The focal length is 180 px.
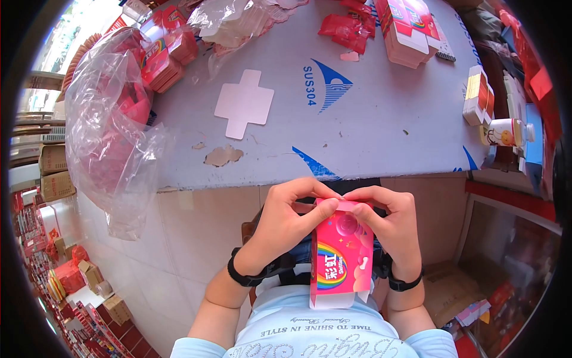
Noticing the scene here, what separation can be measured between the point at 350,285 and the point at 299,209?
0.406 feet

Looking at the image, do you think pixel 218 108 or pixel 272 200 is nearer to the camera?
pixel 272 200

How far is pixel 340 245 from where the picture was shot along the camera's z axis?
0.666 feet

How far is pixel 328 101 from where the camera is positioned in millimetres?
277

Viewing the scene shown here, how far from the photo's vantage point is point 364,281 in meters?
0.19

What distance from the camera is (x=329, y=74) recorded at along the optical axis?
0.881 ft

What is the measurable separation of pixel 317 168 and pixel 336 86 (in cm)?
14.4

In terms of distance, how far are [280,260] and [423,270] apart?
1193mm

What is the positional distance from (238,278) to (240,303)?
0.10 m

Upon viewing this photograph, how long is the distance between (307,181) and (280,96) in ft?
0.53

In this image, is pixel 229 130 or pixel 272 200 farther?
pixel 229 130

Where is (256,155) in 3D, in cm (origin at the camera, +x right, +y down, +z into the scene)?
(-5.2, -4.2, 29.5)

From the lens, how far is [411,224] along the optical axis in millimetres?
170

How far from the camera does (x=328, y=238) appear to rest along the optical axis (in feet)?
0.67

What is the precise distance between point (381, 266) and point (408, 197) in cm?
14.9

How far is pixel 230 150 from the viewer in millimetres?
296

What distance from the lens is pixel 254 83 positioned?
27.7cm

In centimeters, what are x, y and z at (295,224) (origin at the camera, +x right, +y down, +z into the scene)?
(0.7, 4.5, 18.9)

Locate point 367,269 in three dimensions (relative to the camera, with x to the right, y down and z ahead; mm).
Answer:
(99, 110, 196)

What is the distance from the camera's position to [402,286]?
0.688 ft
